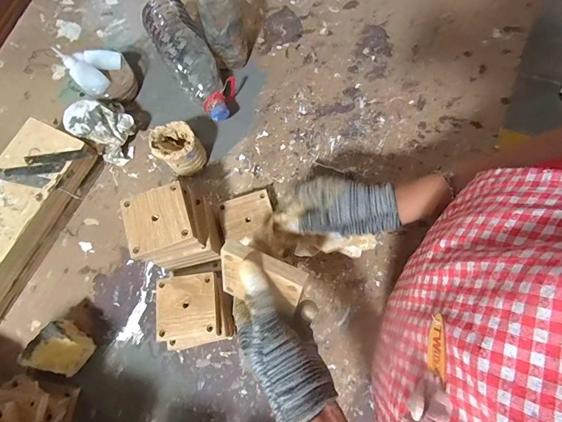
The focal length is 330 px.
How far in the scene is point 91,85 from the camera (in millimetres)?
575

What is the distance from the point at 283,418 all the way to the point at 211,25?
54.0 centimetres

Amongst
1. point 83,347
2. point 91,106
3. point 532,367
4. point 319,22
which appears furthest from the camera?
point 319,22

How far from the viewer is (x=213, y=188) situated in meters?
0.570

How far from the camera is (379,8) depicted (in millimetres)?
673

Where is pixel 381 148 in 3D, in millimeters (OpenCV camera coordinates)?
(171, -105, 564)

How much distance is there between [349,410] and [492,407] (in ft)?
1.145

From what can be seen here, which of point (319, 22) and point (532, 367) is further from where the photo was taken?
point (319, 22)

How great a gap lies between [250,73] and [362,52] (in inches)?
8.62

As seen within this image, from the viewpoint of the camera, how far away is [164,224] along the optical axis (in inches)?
16.73

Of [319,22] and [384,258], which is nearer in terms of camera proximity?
[384,258]

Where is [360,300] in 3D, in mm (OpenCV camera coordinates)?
(115, 129, 483)

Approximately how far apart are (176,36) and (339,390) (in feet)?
1.979

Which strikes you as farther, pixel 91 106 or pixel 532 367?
pixel 91 106

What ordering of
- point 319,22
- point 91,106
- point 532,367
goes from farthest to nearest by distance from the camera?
1. point 319,22
2. point 91,106
3. point 532,367

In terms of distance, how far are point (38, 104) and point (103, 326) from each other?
1.425ft

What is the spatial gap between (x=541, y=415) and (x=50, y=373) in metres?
0.576

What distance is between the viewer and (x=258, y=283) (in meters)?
0.288

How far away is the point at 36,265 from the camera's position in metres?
0.534

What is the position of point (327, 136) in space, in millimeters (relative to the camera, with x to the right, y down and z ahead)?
(81, -132, 584)

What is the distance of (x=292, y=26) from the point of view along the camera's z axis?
662 millimetres

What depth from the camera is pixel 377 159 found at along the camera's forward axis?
0.560 meters

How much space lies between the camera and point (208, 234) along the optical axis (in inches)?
18.39
